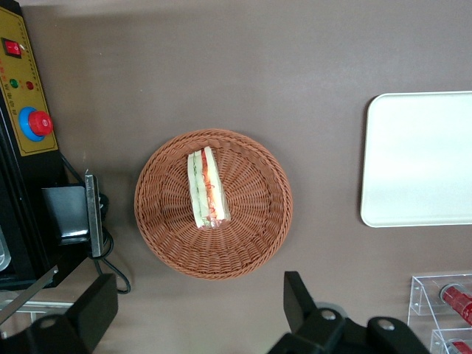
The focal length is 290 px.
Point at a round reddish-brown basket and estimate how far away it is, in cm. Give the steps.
Position in the image: (226, 252)
Edge pixels: (134, 204), (292, 204)
Size in the image = 292 - 134 = 158 px
Physical size ≈ 29.1 cm
Distance = focal length × physical size / size in the image = 290 × 29.1 / 158 = 53.4 cm
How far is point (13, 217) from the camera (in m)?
0.447
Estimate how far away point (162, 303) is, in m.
0.641
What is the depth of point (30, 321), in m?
0.651
